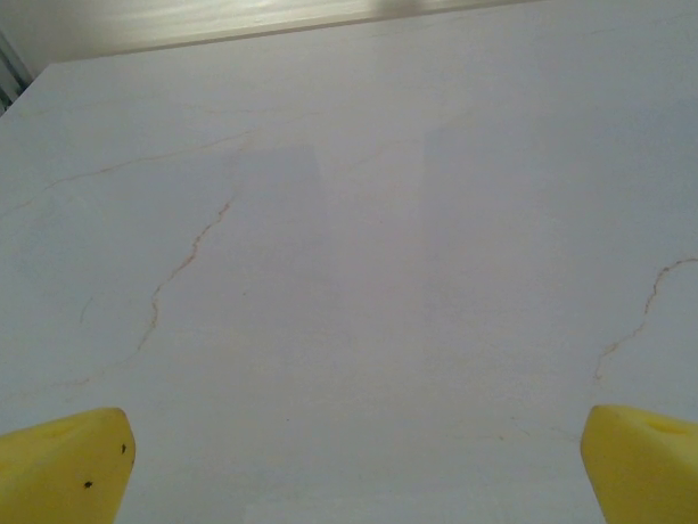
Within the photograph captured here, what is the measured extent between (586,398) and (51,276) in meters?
0.248

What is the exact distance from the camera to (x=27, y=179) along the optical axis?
11.28 inches

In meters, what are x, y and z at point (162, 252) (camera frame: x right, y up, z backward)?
(-0.095, 0.005, -0.228)

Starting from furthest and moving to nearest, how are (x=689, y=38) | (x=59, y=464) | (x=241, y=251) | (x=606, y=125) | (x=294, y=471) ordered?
(x=689, y=38) → (x=606, y=125) → (x=241, y=251) → (x=294, y=471) → (x=59, y=464)

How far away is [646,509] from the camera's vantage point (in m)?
0.075

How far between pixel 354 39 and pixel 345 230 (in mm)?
221

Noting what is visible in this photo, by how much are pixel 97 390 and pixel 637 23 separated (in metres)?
0.419

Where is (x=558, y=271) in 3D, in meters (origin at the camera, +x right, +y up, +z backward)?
(0.090, -0.004, -0.192)

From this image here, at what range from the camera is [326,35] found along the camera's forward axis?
37.9 centimetres

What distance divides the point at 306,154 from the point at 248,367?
14.1 cm

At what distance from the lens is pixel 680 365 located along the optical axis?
0.160 metres

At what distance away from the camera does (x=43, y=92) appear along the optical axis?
37.0cm

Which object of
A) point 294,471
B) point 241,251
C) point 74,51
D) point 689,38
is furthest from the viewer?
point 74,51

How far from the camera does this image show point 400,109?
0.290 metres

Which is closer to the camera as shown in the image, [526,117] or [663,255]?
[663,255]

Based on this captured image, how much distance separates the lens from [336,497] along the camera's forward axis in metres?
0.144

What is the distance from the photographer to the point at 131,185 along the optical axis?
0.270m

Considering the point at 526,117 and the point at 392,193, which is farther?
the point at 526,117

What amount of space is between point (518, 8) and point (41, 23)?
0.415 meters

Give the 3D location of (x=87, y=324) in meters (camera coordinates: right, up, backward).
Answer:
(-0.119, -0.028, -0.202)

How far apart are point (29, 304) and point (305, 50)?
27.2 centimetres

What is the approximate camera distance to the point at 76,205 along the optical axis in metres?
0.262
